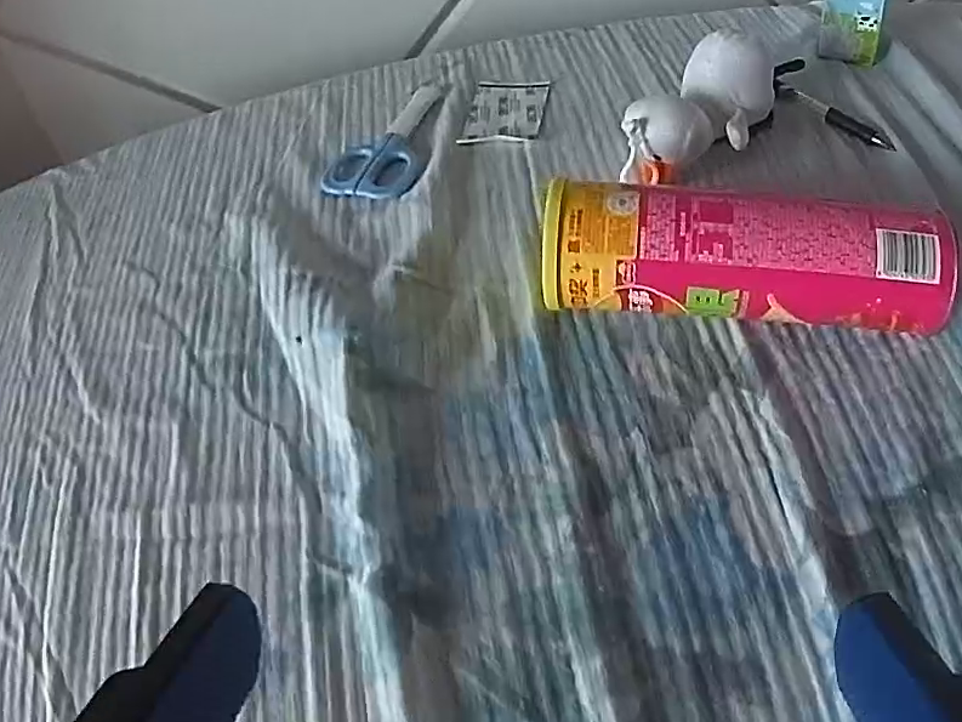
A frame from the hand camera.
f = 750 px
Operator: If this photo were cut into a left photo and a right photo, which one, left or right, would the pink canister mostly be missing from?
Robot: left
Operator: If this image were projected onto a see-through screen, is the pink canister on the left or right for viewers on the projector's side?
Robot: right
